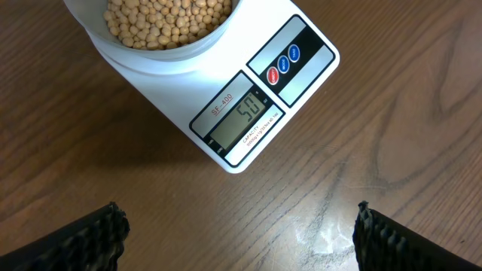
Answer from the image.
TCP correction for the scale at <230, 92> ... Left by 0.011 m / up by 0.012 m.
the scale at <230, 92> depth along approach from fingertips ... 0.136 m.
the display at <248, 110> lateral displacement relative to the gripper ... Right by 0.005 m.
